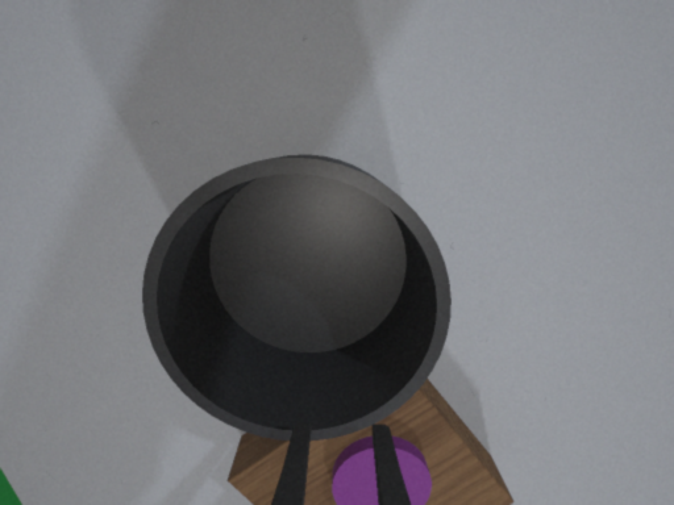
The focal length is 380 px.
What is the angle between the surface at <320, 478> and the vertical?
90°.
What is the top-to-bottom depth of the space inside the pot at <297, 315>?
5.1 cm.
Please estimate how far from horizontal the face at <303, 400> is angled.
90°.
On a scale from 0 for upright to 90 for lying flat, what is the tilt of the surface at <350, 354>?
2°.
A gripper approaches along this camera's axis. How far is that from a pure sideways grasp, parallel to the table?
74°.
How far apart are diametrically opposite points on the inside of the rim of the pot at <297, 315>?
9.1 cm.
